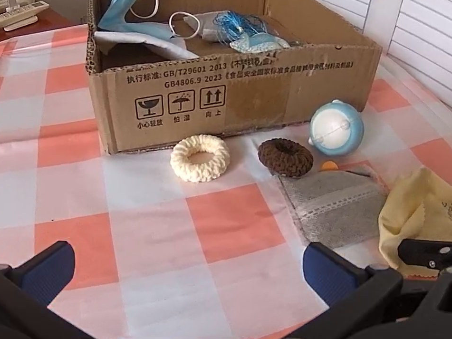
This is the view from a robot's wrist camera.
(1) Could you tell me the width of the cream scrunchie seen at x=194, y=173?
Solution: It's about 1.7 inches across.
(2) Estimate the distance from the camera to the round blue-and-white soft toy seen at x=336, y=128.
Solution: Roughly 10.0 inches from the viewpoint.
